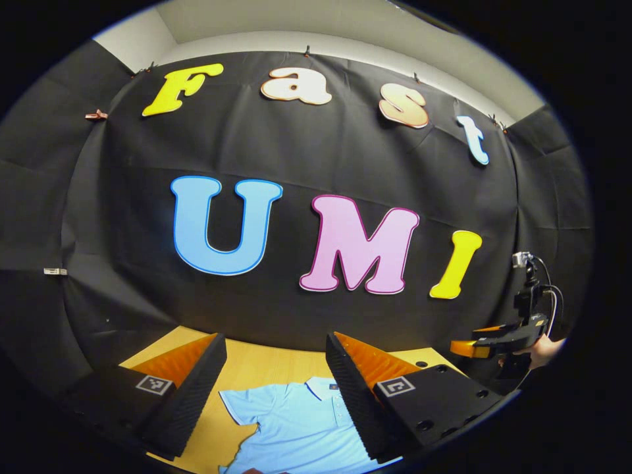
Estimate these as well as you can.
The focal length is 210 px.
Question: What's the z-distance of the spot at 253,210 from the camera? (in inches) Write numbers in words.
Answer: Twenty-one inches.

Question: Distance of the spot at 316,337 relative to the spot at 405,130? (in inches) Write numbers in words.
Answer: Thirty-three inches.

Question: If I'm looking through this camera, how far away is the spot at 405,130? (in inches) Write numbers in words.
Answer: Twenty-three inches.

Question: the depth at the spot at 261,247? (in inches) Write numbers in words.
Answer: Twenty-two inches.

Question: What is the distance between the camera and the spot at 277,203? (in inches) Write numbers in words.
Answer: Twenty-two inches.

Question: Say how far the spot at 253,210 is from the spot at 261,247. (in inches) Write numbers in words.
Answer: Five inches.

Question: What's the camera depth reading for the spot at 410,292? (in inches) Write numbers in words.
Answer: Twenty-six inches.

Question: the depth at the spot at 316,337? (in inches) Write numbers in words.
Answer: Twenty-six inches.

